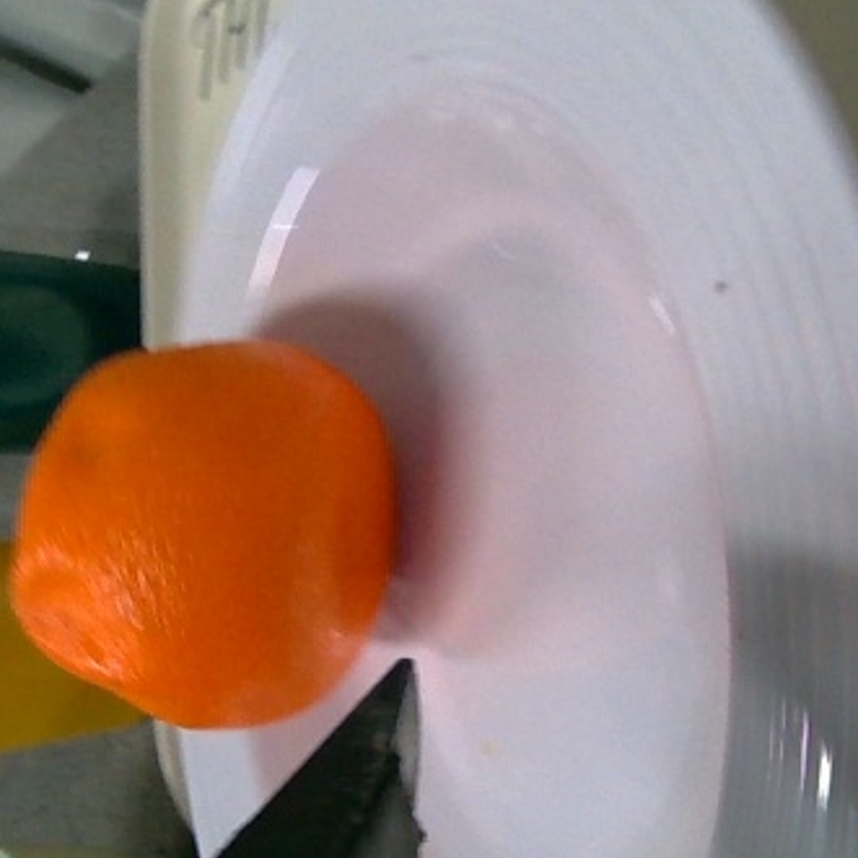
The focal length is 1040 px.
Is the plate at (537, 180) misaligned with the gripper's pointing axis by more than 10 mm? Return a boolean.
True
In terms of the image's left and right, which way does the orange at (211, 506) go to reach the plate at (537, 180)?
Right.
Which way in the image, up or down, should the robot move the orange at (211, 506) to put it at the plate at (537, 180)?
Up.
